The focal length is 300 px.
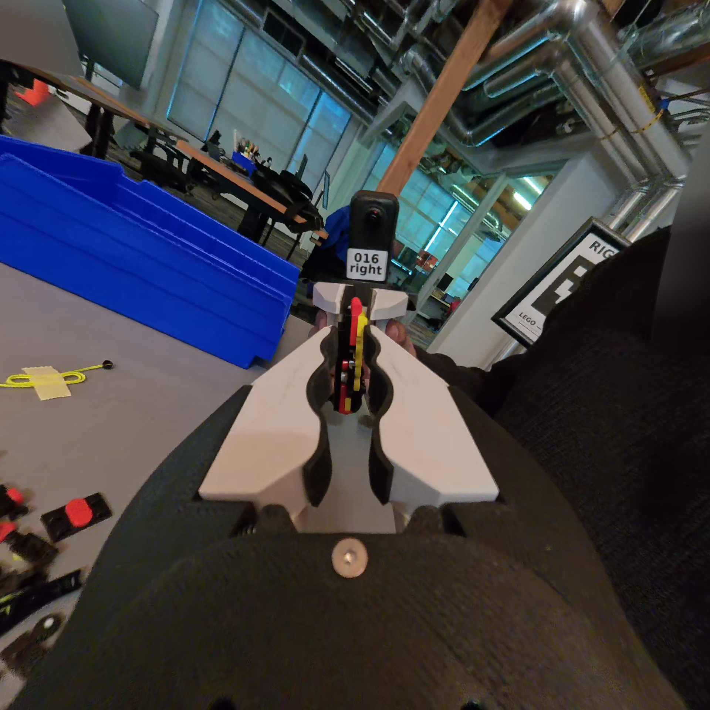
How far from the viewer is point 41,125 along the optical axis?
2.096 metres

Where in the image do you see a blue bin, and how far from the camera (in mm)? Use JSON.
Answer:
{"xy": [134, 246], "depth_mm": 278}

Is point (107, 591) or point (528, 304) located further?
point (528, 304)

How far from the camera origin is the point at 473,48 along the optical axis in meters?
2.215

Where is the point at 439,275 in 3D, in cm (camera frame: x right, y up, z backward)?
(112.0, 106.1, -396.7)

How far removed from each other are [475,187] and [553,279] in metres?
4.799

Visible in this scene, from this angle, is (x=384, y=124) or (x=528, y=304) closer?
(x=528, y=304)

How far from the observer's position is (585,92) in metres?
2.039

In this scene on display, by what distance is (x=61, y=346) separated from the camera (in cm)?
24.2

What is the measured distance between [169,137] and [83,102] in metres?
1.904

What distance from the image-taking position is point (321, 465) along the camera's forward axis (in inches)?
2.81

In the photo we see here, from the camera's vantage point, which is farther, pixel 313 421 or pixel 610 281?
pixel 610 281

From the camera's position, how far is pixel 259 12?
14.534 ft

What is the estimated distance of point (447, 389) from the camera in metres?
0.093

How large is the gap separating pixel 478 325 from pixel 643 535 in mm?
3110

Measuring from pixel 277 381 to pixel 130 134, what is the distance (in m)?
5.221

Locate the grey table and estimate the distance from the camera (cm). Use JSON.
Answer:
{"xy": [154, 403], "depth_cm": 24.5}

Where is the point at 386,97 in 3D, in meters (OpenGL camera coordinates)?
(0.479, 3.940, -4.563)

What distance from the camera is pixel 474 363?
319.8 centimetres

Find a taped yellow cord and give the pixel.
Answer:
(46, 380)
